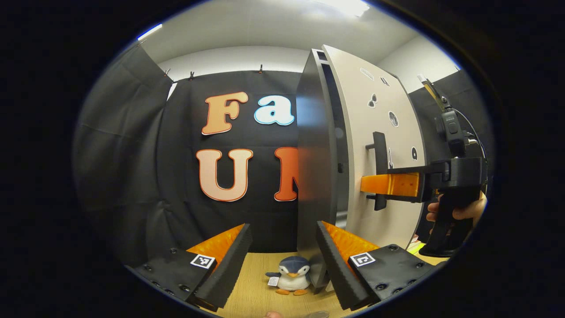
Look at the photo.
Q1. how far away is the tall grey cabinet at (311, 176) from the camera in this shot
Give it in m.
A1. Estimated at 0.408 meters.

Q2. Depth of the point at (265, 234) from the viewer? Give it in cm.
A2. About 64.4 centimeters from the camera.

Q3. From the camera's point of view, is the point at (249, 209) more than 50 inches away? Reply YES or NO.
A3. NO

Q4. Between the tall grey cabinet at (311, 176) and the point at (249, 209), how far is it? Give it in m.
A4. My estimate is 0.415 meters.

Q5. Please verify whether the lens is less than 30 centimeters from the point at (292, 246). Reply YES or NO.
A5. NO

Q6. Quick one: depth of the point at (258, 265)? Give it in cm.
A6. I'd say 50.9 centimeters.

